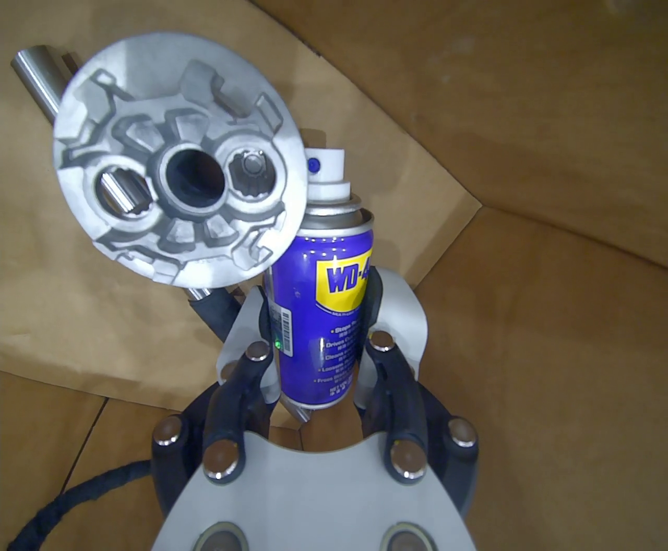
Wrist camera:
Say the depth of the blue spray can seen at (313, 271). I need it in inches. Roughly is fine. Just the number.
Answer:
4
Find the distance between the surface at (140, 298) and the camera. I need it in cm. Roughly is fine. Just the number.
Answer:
13
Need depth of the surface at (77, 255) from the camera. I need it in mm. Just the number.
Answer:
111
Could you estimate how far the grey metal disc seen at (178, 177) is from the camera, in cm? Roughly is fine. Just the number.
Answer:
6
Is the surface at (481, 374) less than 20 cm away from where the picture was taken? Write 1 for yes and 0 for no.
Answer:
1
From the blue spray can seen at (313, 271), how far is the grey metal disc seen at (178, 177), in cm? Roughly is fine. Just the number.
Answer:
5
